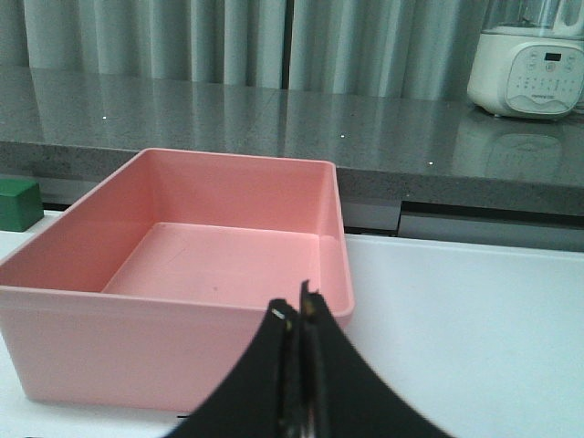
What depth does the camera see the pink bin located at column 182, row 328 at? [m] I'd say 0.292 meters.
What depth does the camera see the white appliance located at column 532, row 59 at? [m] I'd say 0.890 meters.
What depth does the camera see the spot at column 326, row 218 at? [m] I'd say 0.530 meters.
What depth does the camera see the spot at column 431, row 17 at? [m] I'd say 1.119 meters.
What depth does the camera see the spot at column 486, row 270 at? [m] I'd say 0.556 meters.
